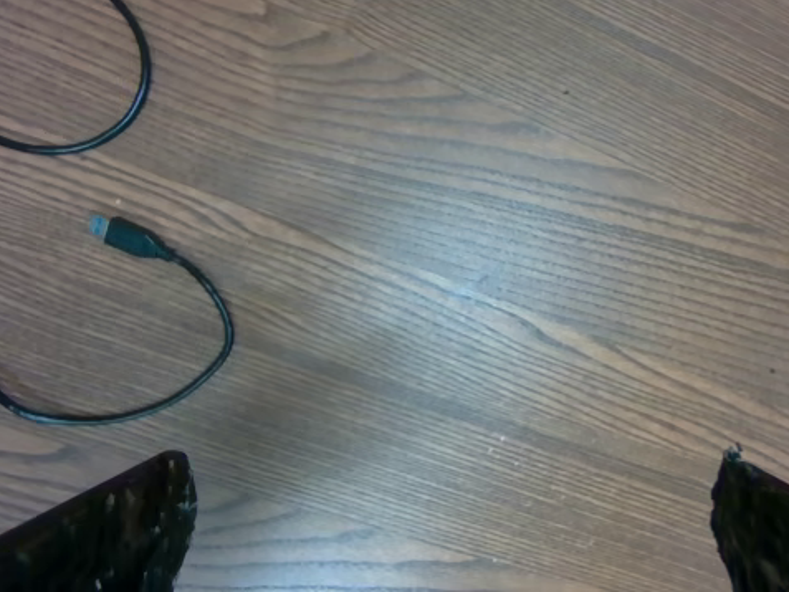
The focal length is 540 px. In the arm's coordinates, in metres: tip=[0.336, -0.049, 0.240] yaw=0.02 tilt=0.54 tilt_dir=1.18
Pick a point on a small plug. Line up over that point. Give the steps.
Small plug: at (123, 235)
Spot straight below the gripper: (367, 361)
Offset right in the image: about -0.136 m
Offset up in the image: about 0.073 m
Image right, in the arm's axes = (cos(yaw), sin(yaw)) = (cos(0.02), sin(0.02)) = (1.000, 0.020)
Image up, in the arm's axes = (-sin(yaw), cos(yaw)) = (-0.020, 1.000)
Move = offset right * image right + offset up * image up = -0.136 * (1.000, 0.020) + 0.073 * (-0.020, 1.000) = (-0.137, 0.070) m
Target = tip + move = (0.336, -0.049) + (-0.137, 0.070) = (0.199, 0.021) m
Distance to move = sqrt((-0.137)^2 + 0.070^2) = 0.154 m
Lined up already (within 0.02 m)? 0.154 >= 0.02, so no
